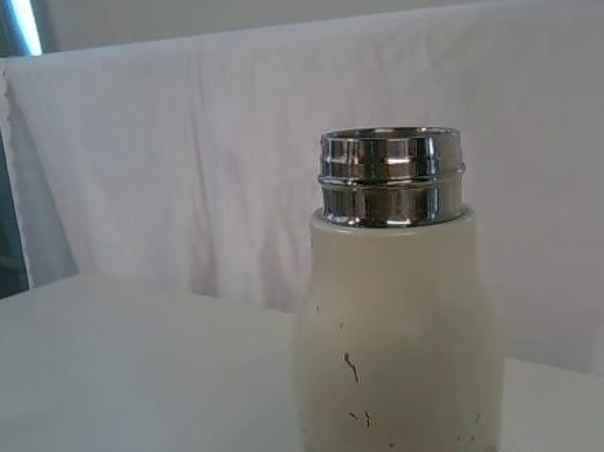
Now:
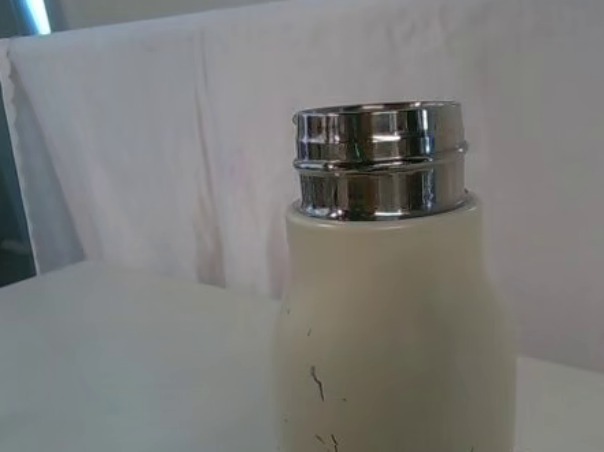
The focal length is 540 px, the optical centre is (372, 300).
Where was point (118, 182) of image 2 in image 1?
[113, 197]
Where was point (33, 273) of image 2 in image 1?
[26, 287]
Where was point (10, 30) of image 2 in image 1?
[3, 50]
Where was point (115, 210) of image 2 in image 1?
[109, 225]
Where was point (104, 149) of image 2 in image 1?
[100, 165]
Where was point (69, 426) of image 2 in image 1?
[78, 428]
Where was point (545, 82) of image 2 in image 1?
[524, 103]
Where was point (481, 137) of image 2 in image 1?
[466, 153]
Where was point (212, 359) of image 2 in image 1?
[212, 364]
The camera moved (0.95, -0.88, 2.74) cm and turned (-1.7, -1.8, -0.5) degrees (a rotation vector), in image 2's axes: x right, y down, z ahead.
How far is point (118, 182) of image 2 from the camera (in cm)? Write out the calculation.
Match in image 1: (113, 197)
Lens distortion: small
Without the rotation = (113, 197) rotated by (1.7, 1.8, 0.5) degrees = (133, 180)
Parallax in x = 133 - 118 = 15 px
Pixels from centre = 133 - 372 = -239 px
Depth = (focal length × move right - pixels from centre × move ahead) / parallax = (540 × 0.95 - (-239) × 2.74) / 15 = (513 - (-654.86)) / 15 = 1167.86 / 15 = 77.9 cm
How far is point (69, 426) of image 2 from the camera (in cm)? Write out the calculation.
Match in image 1: (78, 428)
Lens distortion: small
Without the rotation = (78, 428) rotated by (1.7, 1.8, 0.5) degrees = (100, 407)
Parallax in x = 100 - 69 = 31 px
Pixels from centre = 100 - 372 = -272 px
Depth = (focal length × move right - pixels from centre × move ahead) / parallax = (540 × 0.95 - (-272) × 2.74) / 31 = (513 - (-745.28)) / 31 = 1258.28 / 31 = 40.6 cm
